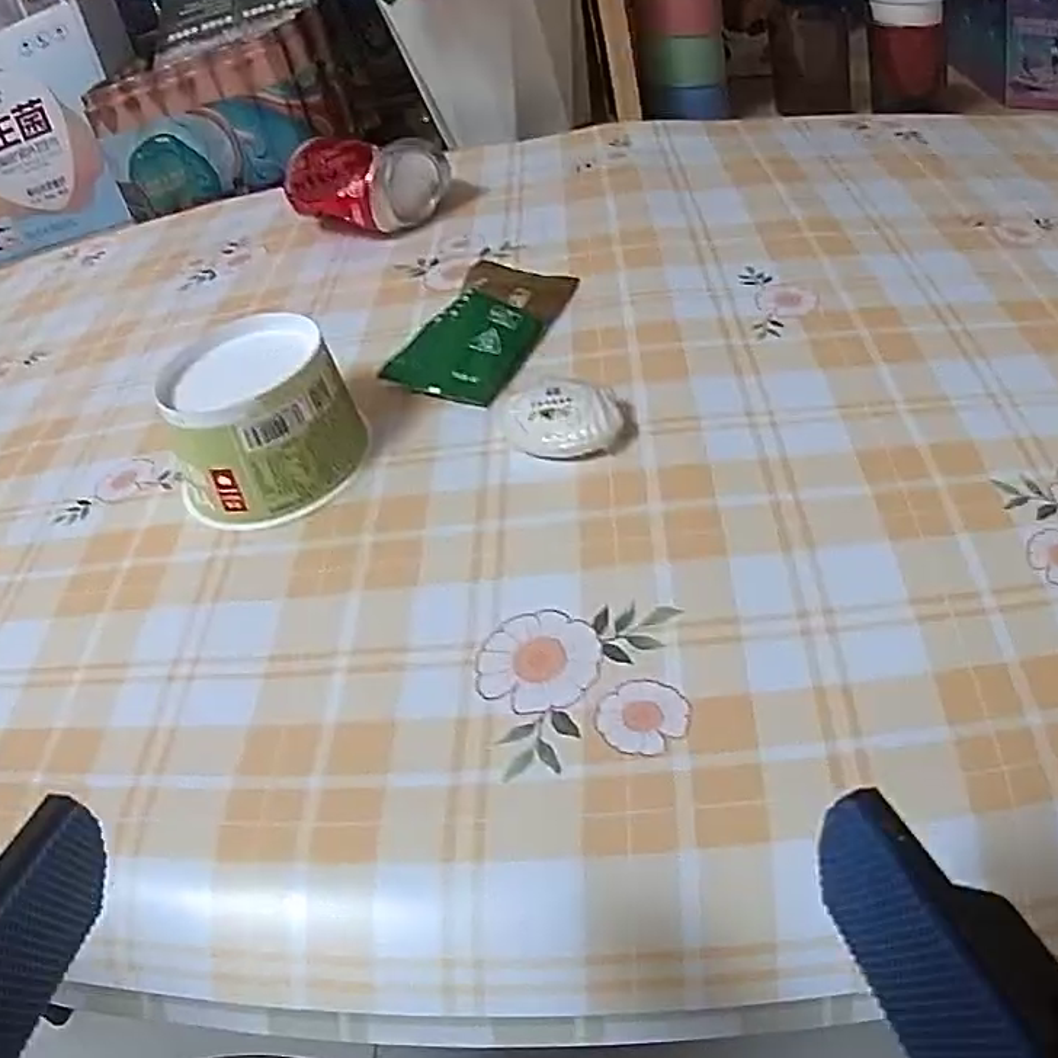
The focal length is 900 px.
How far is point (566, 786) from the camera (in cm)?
24.0
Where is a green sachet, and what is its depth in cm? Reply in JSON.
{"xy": [477, 329], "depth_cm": 39.7}
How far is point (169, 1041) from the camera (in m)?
0.678
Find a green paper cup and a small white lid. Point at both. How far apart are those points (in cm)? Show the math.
Green paper cup: at (262, 420), depth ≈ 32.5 cm
Small white lid: at (564, 420), depth ≈ 33.4 cm
Gap across the image ≈ 11.3 cm
Depth gap = 33.4 - 32.5 = 0.9 cm
Straight-line distance = √(gap across the image² + depth gap²) = √(11.3² + 0.9²) = 11.3 cm
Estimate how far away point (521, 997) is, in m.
0.211
